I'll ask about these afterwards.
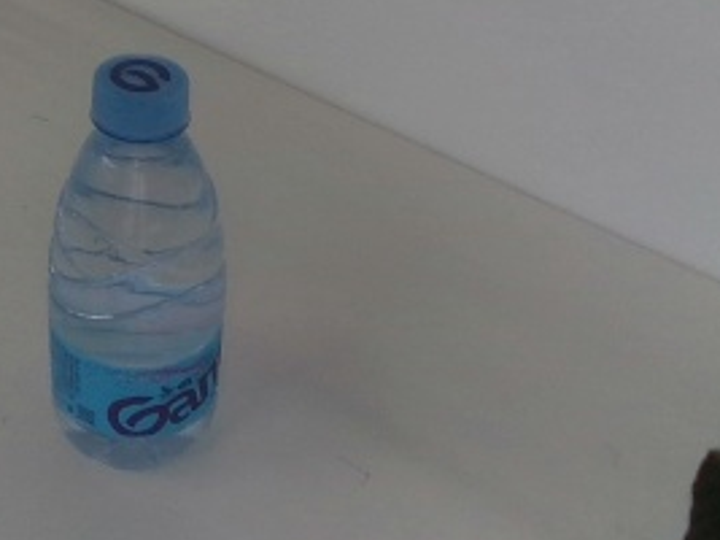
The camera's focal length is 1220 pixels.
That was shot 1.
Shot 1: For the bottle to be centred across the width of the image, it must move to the right.
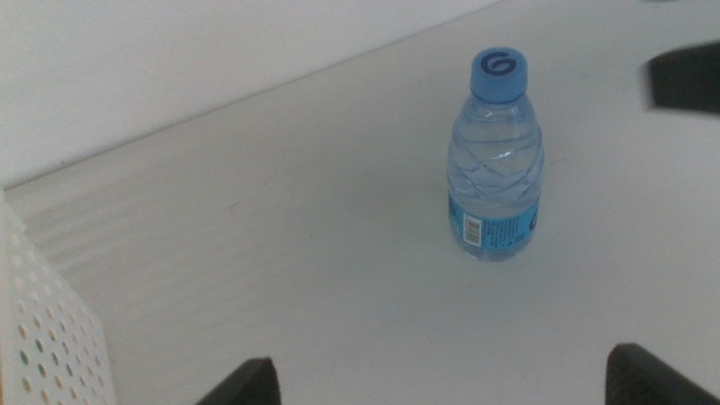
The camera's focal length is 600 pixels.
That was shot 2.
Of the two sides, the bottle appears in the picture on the right.
